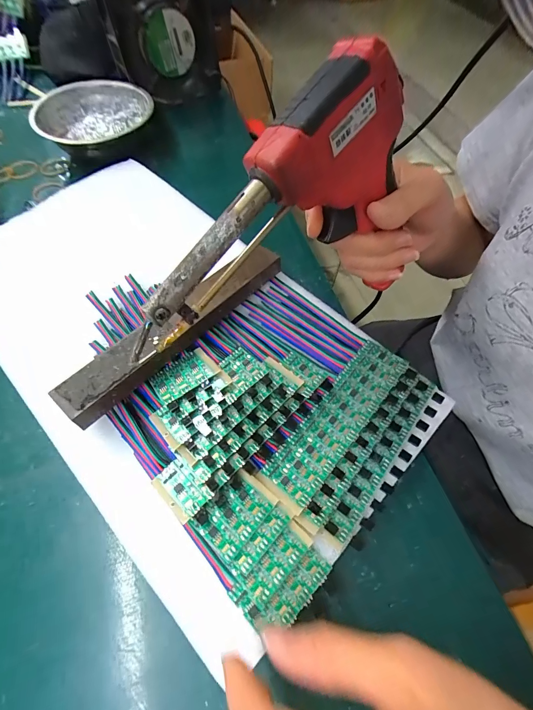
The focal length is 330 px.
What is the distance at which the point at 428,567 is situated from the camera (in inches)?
7.54

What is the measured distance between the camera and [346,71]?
153 mm

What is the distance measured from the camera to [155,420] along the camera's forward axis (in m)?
0.21

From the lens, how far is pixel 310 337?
25.0 cm

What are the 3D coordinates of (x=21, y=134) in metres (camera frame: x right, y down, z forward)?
(-0.366, -0.329, 0.500)

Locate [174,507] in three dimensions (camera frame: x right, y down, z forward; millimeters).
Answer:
(-51, 85, 186)

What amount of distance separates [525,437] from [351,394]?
119 mm

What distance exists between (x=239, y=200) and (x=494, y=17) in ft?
9.05

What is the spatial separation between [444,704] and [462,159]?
16.01 inches

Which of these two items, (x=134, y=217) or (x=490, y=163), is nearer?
(x=490, y=163)

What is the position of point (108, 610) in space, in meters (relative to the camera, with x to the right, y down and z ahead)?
(-0.087, 0.141, 0.184)

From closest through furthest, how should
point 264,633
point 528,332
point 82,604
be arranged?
point 264,633, point 82,604, point 528,332

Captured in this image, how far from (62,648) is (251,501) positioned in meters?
0.12

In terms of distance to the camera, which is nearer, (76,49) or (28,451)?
(28,451)

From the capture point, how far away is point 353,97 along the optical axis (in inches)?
6.15

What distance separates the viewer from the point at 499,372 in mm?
246

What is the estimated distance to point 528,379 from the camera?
0.22 meters

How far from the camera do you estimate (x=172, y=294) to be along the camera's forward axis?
159mm

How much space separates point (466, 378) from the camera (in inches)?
11.01

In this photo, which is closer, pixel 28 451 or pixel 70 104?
pixel 28 451

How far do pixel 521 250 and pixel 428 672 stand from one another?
0.24m

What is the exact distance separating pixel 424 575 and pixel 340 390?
0.376 feet

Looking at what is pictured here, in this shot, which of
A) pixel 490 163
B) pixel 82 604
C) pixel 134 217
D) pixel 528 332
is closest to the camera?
pixel 82 604
